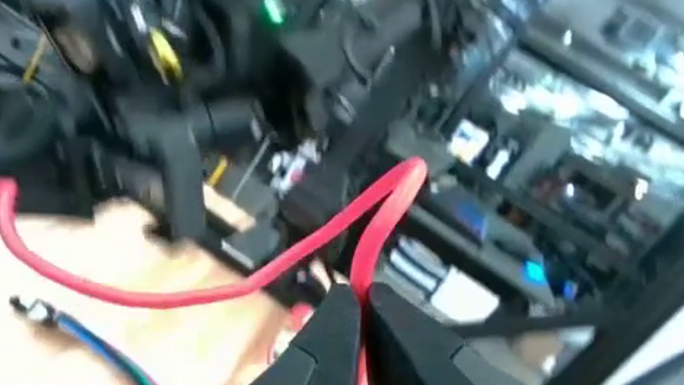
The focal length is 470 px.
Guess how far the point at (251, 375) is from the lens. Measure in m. 0.456 m.
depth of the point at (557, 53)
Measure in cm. 350.6 cm.
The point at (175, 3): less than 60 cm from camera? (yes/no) Yes.
